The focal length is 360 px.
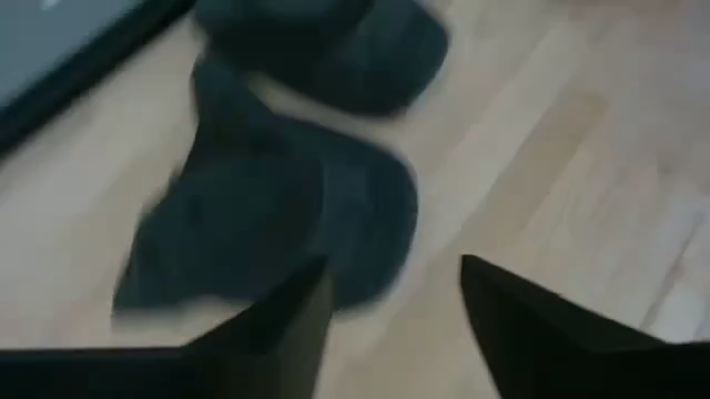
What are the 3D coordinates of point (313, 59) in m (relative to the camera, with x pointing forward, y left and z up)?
(0.298, 0.037, 0.120)

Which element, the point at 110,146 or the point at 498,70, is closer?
the point at 110,146

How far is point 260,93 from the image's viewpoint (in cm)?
31.0

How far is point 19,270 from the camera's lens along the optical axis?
260 millimetres

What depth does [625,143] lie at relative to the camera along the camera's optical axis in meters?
0.378

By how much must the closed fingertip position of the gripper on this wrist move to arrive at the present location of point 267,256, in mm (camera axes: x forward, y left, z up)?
(156, 77, -21)

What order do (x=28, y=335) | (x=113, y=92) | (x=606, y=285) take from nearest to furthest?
(x=28, y=335), (x=113, y=92), (x=606, y=285)

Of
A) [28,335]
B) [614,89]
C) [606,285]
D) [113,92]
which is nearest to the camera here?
[28,335]

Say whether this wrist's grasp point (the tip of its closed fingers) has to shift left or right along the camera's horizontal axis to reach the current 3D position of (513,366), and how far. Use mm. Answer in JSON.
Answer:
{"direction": "right", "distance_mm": 23}

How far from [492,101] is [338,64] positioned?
161mm

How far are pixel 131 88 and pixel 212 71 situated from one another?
0.067 metres

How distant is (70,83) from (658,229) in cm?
55.9

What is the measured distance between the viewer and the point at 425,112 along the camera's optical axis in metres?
0.342

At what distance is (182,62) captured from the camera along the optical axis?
308 millimetres

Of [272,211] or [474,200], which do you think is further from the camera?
[474,200]

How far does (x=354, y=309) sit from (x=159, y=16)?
297 millimetres

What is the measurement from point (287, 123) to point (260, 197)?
0.233ft

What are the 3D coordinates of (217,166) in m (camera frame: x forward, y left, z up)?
(0.275, 0.107, 0.028)

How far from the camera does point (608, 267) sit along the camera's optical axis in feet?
1.143

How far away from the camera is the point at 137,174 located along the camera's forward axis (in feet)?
0.938

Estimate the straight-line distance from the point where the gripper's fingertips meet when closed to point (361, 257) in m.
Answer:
0.178

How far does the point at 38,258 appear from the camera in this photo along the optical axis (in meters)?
0.263

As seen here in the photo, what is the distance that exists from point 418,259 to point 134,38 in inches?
11.95

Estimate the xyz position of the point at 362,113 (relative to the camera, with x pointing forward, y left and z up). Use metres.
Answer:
(0.322, -0.004, 0.080)

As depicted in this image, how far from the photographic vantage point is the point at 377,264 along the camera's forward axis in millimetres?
294

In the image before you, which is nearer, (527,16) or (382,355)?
(382,355)

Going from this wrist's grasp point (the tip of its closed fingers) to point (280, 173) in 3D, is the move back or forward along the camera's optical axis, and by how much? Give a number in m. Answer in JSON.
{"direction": "forward", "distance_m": 0.162}
